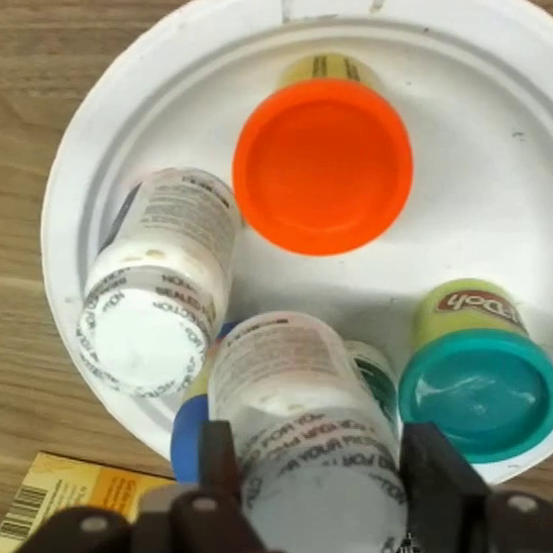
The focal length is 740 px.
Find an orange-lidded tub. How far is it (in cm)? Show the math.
Pixel: (323, 167)
Opposite edges: (263, 236), (383, 97)
Apparent size = √((383 − 263)² + (236 − 97)²) = 184 px
Physical size ≈ 5.0 cm
Distance from the camera = focal length × physical size ÷ apparent size = 740 × 5.0 ÷ 184 = 20.1 cm
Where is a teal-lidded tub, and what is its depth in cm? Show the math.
Pixel: (481, 393)
Opposite edges: (421, 305), (520, 454)
Apparent size = √((520 − 421)² + (454 − 305)²) = 179 px
Physical size ≈ 6.3 cm
Distance from the camera = focal length × physical size ÷ apparent size = 740 × 6.3 ÷ 179 = 26.0 cm
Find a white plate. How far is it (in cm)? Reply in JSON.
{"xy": [531, 213], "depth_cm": 25.7}
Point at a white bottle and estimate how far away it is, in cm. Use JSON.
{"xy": [169, 263], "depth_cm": 21.8}
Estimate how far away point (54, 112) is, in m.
0.271
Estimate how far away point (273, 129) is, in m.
0.206
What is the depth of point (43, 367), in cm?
34.1
